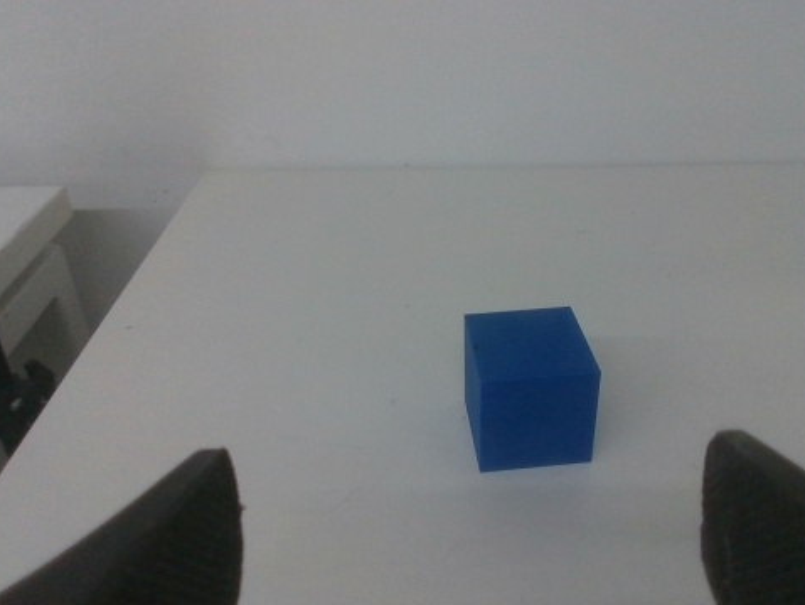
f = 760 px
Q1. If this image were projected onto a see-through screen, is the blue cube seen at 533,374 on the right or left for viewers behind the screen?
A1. Left.

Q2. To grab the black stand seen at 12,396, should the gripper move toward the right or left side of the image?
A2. Left.

